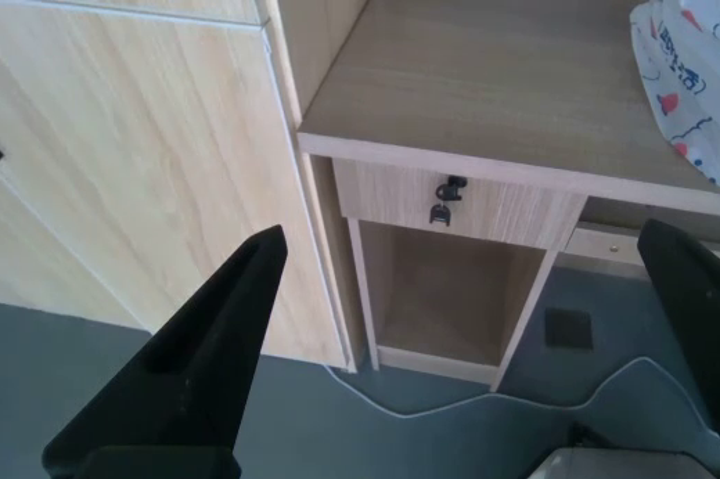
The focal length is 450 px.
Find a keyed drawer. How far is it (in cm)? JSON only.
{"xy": [508, 213], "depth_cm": 53.8}
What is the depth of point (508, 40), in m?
0.604
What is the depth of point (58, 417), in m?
1.045
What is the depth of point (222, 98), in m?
0.466
